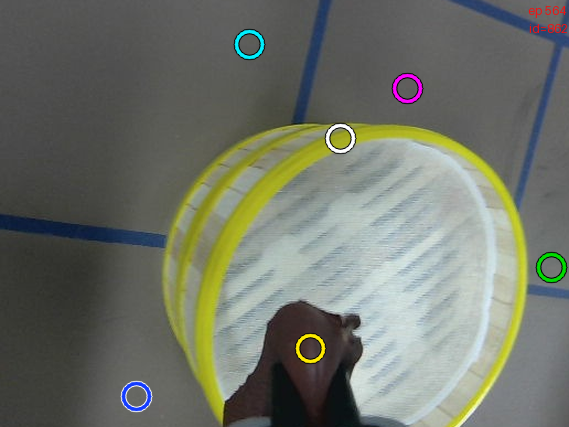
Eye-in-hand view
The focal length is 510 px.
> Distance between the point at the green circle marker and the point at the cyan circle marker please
Around 38.2 cm.
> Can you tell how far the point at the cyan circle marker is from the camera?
Around 37.0 cm.
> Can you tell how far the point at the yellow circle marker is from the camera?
Around 14.3 cm.
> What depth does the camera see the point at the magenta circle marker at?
Around 42.6 cm.
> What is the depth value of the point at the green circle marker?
Around 52.9 cm.
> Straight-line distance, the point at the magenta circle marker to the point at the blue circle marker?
Around 32.6 cm.
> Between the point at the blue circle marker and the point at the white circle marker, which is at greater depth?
The point at the blue circle marker.
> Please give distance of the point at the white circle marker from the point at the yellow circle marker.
Around 15.5 cm.
